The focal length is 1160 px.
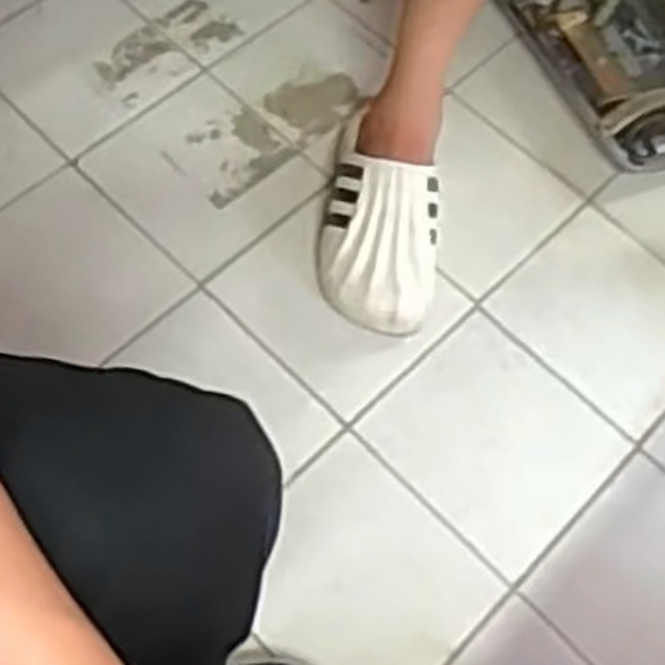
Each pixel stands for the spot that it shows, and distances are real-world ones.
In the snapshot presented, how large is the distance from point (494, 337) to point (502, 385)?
0.051m

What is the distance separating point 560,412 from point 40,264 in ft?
1.682

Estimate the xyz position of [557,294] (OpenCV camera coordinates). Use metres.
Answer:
(0.224, -0.041, 1.205)

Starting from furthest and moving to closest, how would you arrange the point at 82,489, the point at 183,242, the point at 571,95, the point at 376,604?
1. the point at 571,95
2. the point at 183,242
3. the point at 376,604
4. the point at 82,489

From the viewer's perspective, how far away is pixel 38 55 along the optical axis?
3.870 feet

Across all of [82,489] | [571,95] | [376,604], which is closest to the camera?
[82,489]

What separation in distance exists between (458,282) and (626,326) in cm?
17.4

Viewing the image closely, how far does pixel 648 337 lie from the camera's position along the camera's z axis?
1.203 meters

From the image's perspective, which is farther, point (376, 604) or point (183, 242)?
point (183, 242)

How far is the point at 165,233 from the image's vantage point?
113.4 centimetres

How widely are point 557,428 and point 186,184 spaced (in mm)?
429

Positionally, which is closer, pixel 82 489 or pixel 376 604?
pixel 82 489

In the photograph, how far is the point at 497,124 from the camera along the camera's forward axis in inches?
50.15

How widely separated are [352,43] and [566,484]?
529mm

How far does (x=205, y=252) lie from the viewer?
1133 mm

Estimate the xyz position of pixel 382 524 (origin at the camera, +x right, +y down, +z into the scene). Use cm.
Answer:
(4.2, 16.5, 105.7)

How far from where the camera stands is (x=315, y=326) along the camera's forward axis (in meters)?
1.123

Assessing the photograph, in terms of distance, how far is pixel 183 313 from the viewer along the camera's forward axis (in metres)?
1.101

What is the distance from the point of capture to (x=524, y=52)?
1.319 m

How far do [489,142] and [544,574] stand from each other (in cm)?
45.5

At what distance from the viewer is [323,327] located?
3.691 feet

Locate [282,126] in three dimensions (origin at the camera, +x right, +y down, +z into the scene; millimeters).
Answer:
(-53, -221, 1229)
